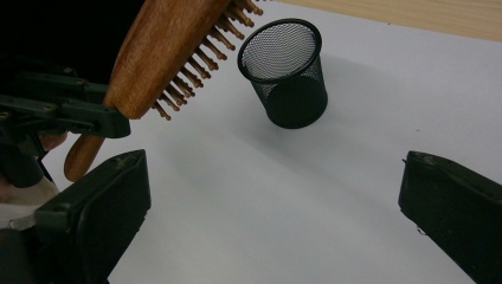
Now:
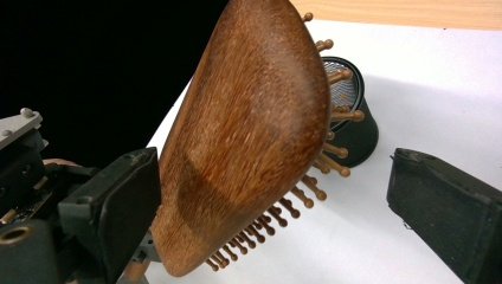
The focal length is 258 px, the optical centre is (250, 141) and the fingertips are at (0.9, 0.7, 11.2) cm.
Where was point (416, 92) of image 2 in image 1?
[368, 72]
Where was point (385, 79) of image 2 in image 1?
[339, 57]
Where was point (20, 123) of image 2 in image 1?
out of view
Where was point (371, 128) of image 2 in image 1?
[323, 92]
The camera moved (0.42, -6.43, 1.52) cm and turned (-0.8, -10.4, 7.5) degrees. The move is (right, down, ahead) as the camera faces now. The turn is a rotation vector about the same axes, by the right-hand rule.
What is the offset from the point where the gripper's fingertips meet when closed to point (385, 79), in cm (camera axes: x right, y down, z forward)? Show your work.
Match in image 1: (339, 57)
Lens distortion: small
Without the rotation = (339, 57) rotated by (0.8, 10.4, -7.5) degrees = (383, 31)
Shift in y = 31 − 79 = -48 px
Pixels from centre = 31 − 141 = -110 px
Depth = (focal length × move down − pixels from centre × move ahead) / shift = (258 × (-6.43) − (-110) × 1.52) / (-48) = (-1658.94 − (-167.2)) / (-48) = -1491.74 / (-48) = 31.1 cm
Right of the camera = (x − centre x) × depth / focal length = (385 − 250) × 31.1 / 258 = 16.3 cm
Down from the camera = (y − centre y) × depth / focal length = (79 − 141) × 31.1 / 258 = -7.5 cm
From the fingertips = (right, down, depth) − fingertips = (16.3, -7.5, 31.1) − (0.9, 0.7, 11.2) = (15.4, -8.2, 19.9) cm
Would closing now pinch that exact spot? no
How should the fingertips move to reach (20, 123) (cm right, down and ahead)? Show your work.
Match in image 1: out of view, so can't triangulate
Depth ≈ 15.7 cm
Right of the camera = (x − centre x) × depth / focal length = (20 − 250) × 15.7 / 258 = -14.0 cm
Down from the camera = (y − centre y) × depth / focal length = (123 − 141) × 15.7 / 258 = -1.1 cm
From the fingertips = (right, down, depth) − fingertips = (-14.0, -1.1, 15.7) − (0.9, 0.7, 11.2) = (-14.9, -1.8, 4.5) cm
Would closing now pinch that exact spot? no
